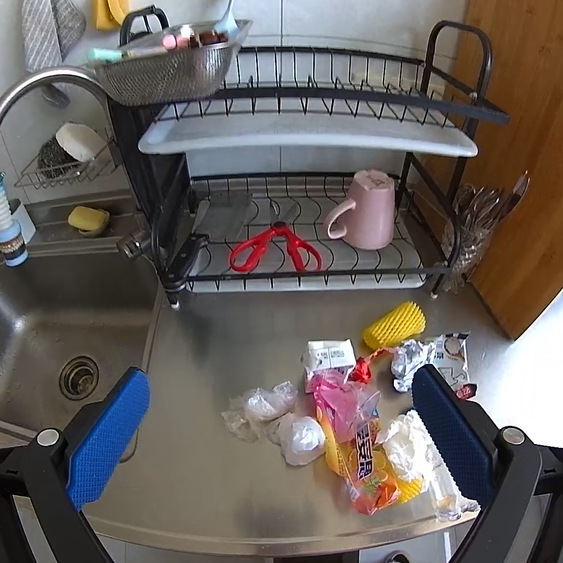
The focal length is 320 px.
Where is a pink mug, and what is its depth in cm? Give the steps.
Pixel: (365, 218)
Edges: (358, 247), (360, 171)
Apparent size = √((360 − 358)² + (247 − 171)²) = 76 px
Physical size ≈ 11.7 cm
Depth = focal length × physical size / apparent size = 320 × 11.7 / 76 = 49.3 cm
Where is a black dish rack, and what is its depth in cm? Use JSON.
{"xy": [283, 93], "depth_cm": 23.6}
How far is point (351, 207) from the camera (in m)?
0.456
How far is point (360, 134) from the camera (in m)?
0.284
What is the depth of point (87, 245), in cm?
57.2
